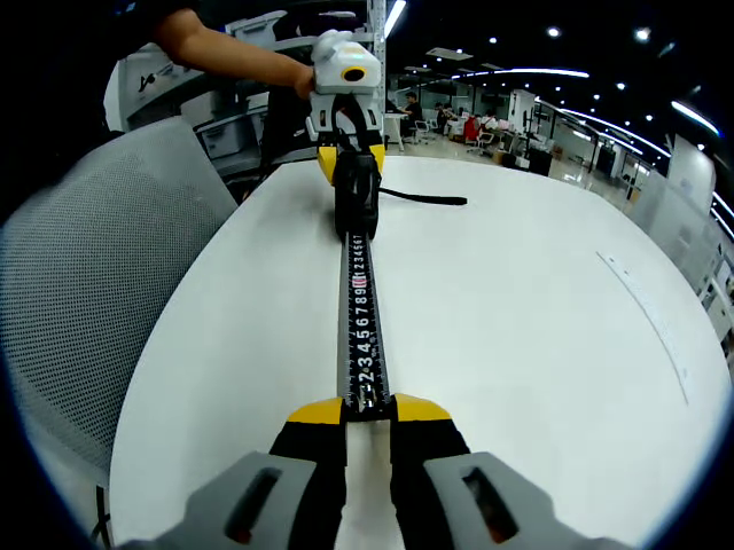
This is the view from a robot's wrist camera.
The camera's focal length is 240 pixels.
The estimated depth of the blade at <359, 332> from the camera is 15.5 cm.
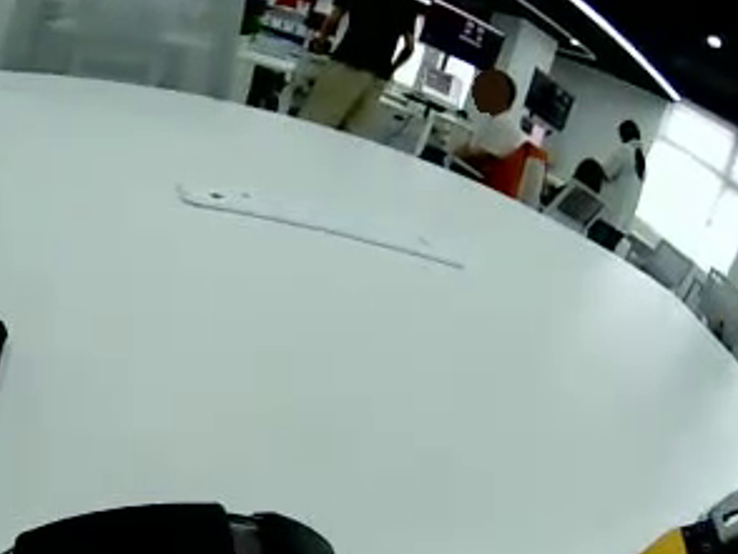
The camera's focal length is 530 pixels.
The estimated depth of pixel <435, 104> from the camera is 379.8 cm.
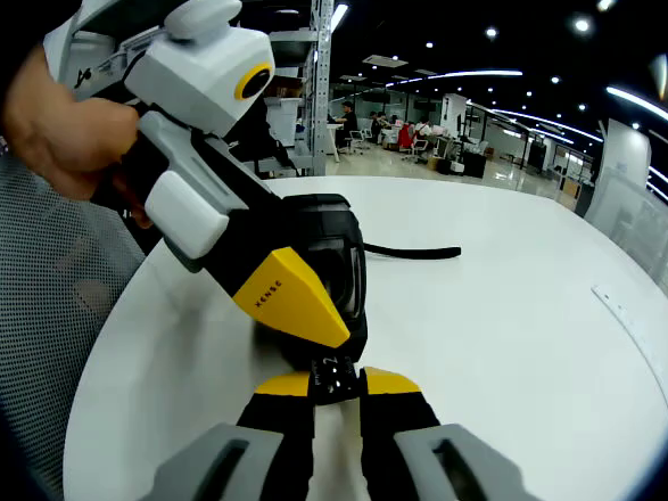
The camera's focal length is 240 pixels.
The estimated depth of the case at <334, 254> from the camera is 10.8 cm.
